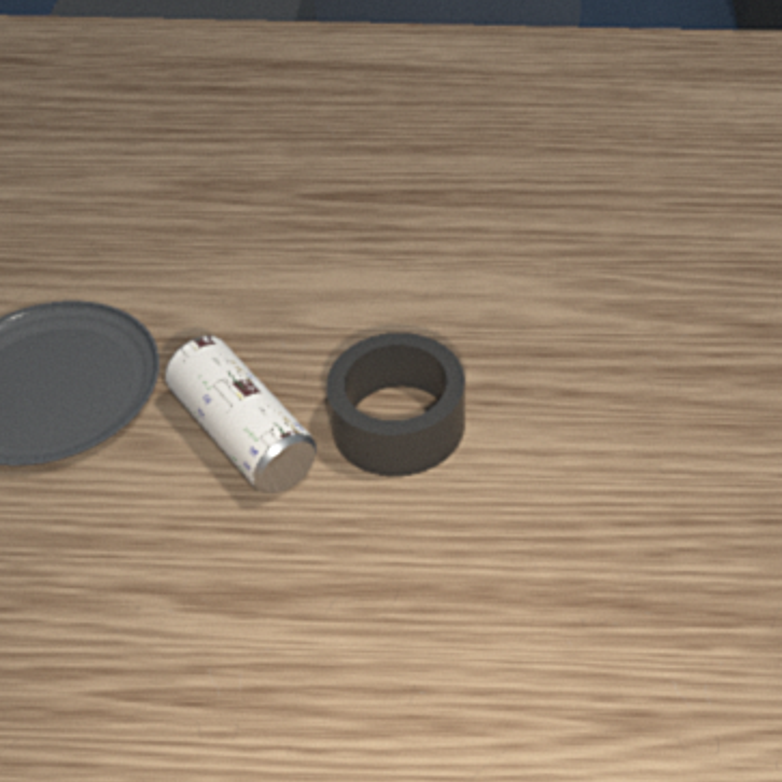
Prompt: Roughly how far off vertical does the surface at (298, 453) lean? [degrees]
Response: 2

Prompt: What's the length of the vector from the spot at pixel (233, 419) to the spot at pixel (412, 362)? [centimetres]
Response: 14.6

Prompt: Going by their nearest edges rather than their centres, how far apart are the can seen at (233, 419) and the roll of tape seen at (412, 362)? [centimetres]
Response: 2.0

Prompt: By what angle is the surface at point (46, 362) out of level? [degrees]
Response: 0

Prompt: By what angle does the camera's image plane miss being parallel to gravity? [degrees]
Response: 48

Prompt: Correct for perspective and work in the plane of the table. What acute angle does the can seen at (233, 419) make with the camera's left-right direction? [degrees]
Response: 54

